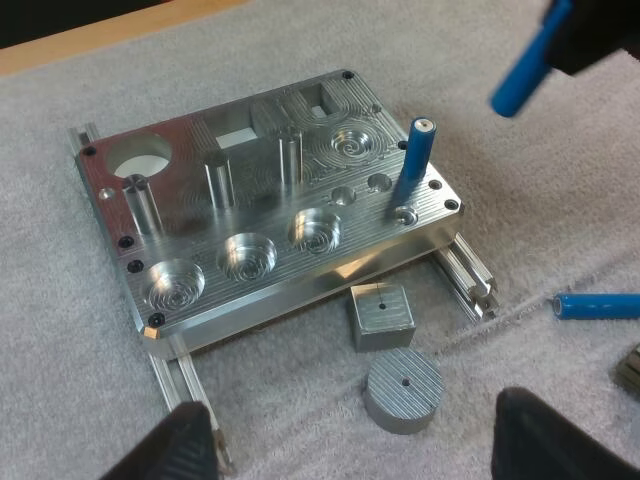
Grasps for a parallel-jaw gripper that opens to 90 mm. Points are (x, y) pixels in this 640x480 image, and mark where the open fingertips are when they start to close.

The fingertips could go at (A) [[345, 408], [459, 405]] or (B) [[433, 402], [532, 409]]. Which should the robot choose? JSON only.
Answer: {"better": "A", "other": "finger_hits_object"}

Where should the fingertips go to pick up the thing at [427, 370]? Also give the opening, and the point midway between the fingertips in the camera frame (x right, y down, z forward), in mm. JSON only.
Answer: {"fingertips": [[351, 377], [451, 414]], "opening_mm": 71, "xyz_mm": [46, 98, 414]}

